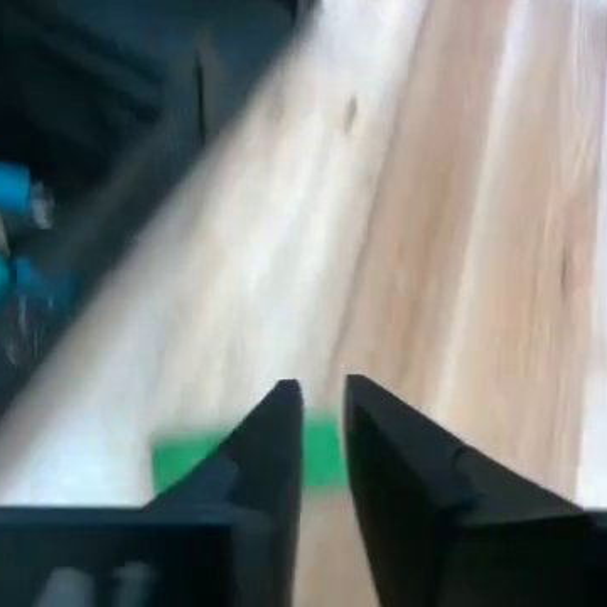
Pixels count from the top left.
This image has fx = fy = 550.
Identify whether the end effector should move up or down in the wrist image to point at the green eraser seen at <181, 449>. Down, toward the green eraser seen at <181, 449>.
Is the green eraser seen at <181, 449> left or right of the gripper, and by how much in m? It comes to 0.035 m left.
In the gripper's own coordinates, how far up or down is the black organizer seen at <88, 90> from its approach axis in m? 0.061 m up relative to the gripper axis.
How far should the end effector advance along its axis to be level with the green eraser seen at <181, 449> in m? About 0.026 m, forward only.
Relative to the TCP, is the black organizer seen at <88, 90> off to the right? no
